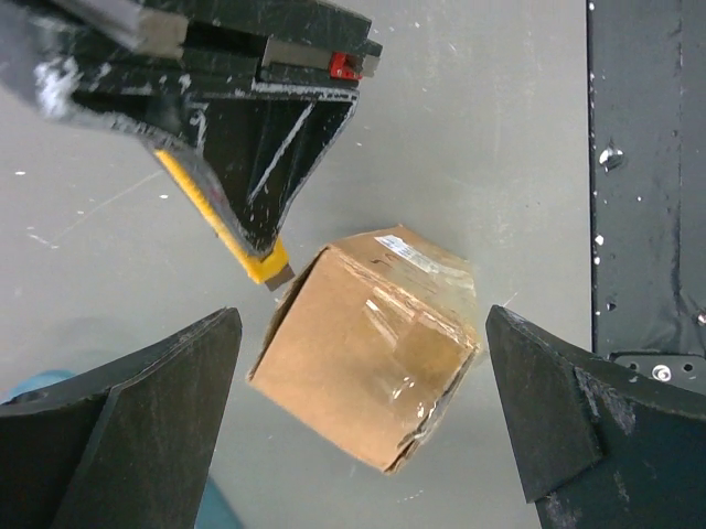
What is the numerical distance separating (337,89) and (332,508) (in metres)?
0.43

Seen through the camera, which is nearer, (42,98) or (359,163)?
(42,98)

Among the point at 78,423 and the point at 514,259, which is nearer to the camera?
the point at 78,423

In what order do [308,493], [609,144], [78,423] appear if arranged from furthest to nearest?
[308,493] → [609,144] → [78,423]

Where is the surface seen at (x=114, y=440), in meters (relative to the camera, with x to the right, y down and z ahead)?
(-0.044, 0.032, 0.077)

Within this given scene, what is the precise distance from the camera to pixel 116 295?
1.545 ft

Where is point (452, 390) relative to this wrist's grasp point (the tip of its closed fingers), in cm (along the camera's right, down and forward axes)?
(3.4, 2.8, 1.2)

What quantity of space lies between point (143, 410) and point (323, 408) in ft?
0.32

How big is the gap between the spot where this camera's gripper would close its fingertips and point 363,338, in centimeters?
2.0

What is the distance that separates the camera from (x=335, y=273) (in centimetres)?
16.7

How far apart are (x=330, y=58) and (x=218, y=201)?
57mm

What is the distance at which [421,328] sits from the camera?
161 millimetres

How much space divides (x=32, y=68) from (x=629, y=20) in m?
0.41

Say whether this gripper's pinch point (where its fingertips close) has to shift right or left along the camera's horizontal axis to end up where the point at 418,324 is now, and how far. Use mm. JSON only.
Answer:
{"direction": "right", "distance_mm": 21}

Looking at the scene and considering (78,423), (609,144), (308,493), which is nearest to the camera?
(78,423)

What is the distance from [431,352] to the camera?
16.1cm

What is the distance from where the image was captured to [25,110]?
474 millimetres

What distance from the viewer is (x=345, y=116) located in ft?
0.50

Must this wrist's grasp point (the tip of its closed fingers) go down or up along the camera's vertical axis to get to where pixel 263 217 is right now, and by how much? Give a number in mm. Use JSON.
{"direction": "up", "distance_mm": 38}

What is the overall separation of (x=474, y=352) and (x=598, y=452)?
0.08m

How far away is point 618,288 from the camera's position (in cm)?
35.6

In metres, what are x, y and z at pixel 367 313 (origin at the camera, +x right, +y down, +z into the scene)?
(0.004, 0.019, 0.165)

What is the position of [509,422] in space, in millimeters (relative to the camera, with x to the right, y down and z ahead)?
(45, 47, 129)

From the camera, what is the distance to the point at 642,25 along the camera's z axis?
13.02 inches

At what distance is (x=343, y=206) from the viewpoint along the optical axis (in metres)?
0.40

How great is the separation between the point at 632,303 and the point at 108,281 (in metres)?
0.52
